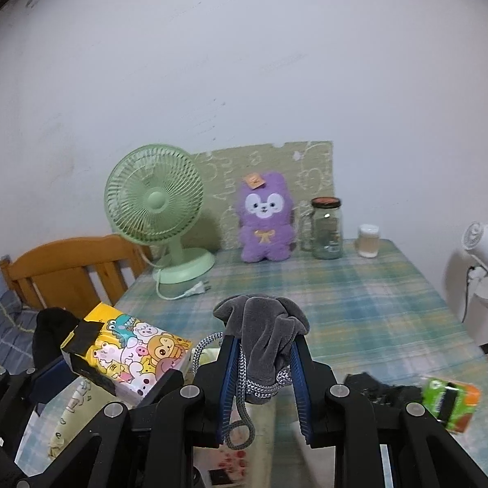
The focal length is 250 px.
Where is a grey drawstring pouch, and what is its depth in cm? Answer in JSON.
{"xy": [266, 323], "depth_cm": 11.5}
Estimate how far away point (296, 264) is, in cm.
59.0
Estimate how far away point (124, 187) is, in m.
0.418
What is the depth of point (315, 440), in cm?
6.5
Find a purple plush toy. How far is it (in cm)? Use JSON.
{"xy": [266, 235], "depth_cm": 58.4}
